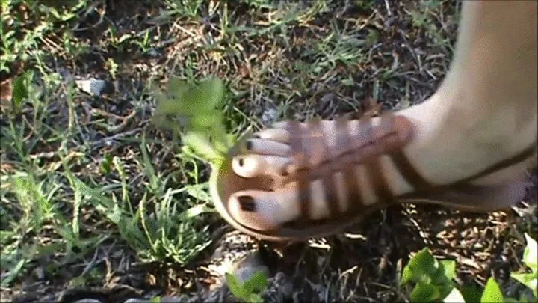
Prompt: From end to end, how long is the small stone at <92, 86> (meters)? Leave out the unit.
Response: 0.024

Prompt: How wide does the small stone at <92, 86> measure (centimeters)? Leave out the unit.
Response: 1.3

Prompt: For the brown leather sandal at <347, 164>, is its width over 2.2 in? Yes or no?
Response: Yes

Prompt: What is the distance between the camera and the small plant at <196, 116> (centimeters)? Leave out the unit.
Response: 85.4

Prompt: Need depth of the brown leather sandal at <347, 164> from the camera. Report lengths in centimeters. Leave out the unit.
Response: 84.8

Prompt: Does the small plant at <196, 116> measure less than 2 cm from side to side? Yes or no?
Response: No

